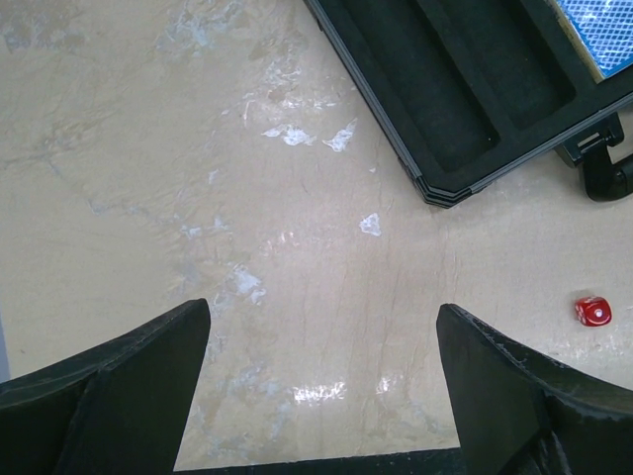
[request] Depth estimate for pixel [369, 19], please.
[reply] The distance from the camera to pixel [369, 19] is 11.5 inches.
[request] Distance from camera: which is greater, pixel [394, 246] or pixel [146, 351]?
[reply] Between pixel [146, 351] and pixel [394, 246], the one that lies farther from the camera is pixel [394, 246].
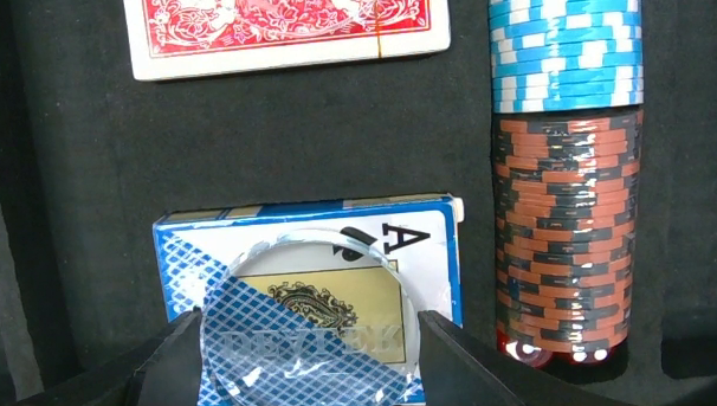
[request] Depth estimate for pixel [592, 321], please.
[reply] The distance from the camera to pixel [592, 321] is 5.9 inches.
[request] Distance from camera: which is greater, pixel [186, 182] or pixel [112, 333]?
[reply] Between pixel [112, 333] and pixel [186, 182], the one that lies farther from the camera is pixel [112, 333].
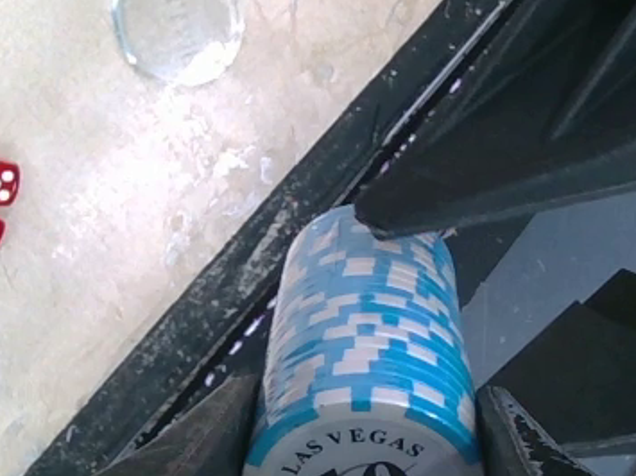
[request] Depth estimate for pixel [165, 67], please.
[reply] The distance from the camera to pixel [165, 67] is 14.0 inches.
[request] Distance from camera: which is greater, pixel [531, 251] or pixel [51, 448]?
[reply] Between pixel [51, 448] and pixel [531, 251], the one that lies farther from the camera is pixel [531, 251].
